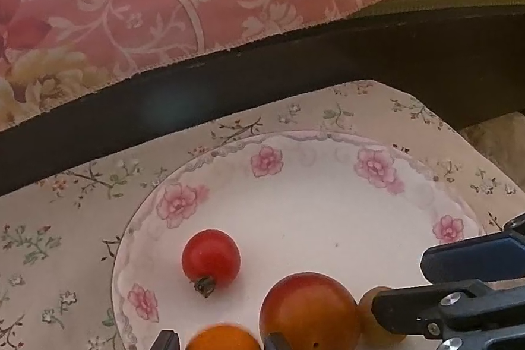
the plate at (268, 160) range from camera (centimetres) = 26
